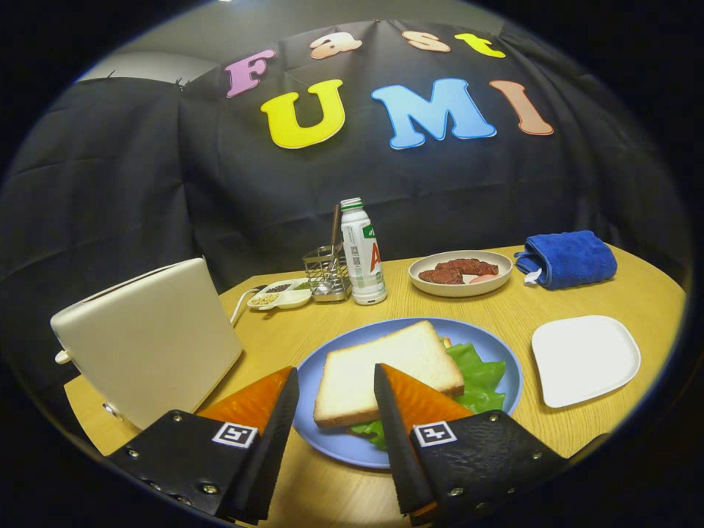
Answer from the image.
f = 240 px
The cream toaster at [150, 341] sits 163 mm from the camera.
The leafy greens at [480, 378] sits 149 mm from the camera.
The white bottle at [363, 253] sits 413 mm from the camera.
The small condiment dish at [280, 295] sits 542 mm from the camera.
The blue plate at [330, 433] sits 152 mm from the camera.
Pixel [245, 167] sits 792 mm from the camera.
